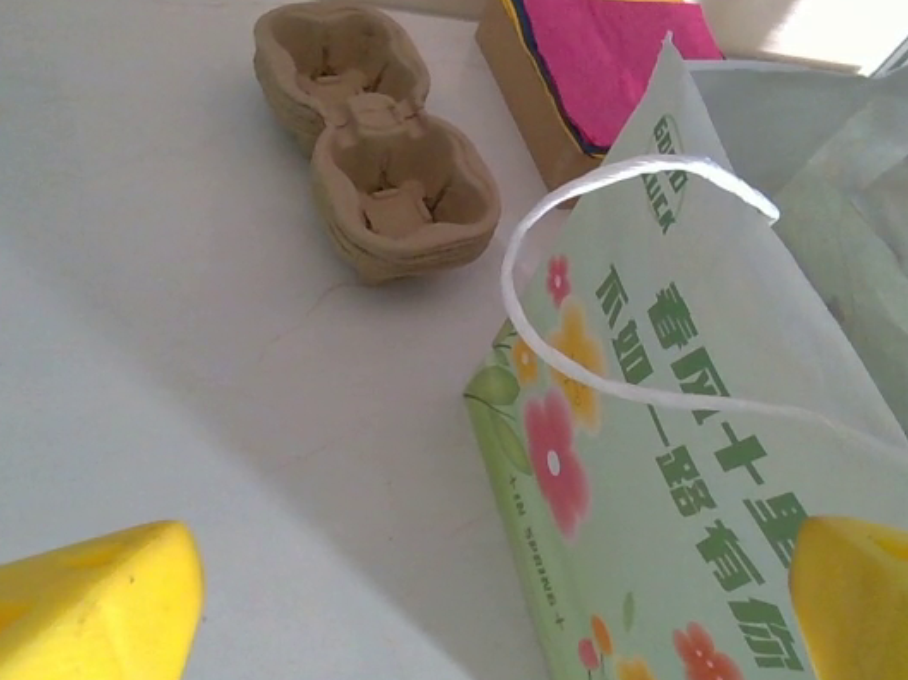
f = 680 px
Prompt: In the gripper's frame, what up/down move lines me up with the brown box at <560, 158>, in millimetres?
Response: down: 50 mm

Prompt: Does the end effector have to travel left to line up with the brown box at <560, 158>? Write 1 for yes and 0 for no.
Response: 0

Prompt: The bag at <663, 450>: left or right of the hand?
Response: right

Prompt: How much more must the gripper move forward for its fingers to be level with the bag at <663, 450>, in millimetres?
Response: 110 mm

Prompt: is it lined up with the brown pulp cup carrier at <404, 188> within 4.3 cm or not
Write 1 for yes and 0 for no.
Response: 0

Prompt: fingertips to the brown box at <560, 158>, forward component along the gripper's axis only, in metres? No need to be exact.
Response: 0.43 m

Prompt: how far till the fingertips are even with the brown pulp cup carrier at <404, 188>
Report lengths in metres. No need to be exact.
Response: 0.37 m

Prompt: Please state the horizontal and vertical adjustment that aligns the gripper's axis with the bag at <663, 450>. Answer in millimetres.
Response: right: 57 mm, then down: 68 mm

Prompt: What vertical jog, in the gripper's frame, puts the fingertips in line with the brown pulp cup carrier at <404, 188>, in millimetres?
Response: down: 54 mm

